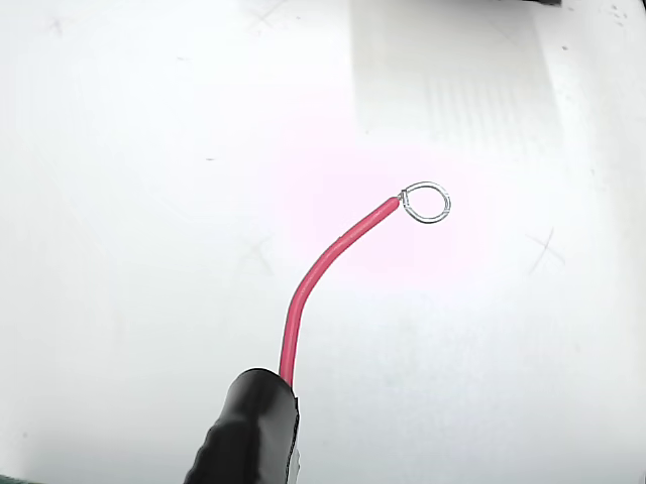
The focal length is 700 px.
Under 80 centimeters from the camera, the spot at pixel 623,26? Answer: Yes
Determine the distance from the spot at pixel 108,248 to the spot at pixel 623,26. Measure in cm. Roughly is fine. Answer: 27
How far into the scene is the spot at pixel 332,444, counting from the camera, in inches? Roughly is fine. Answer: 9
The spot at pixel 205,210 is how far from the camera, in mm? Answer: 260
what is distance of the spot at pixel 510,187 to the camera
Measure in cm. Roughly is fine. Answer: 27
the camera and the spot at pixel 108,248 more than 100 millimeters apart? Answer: Yes
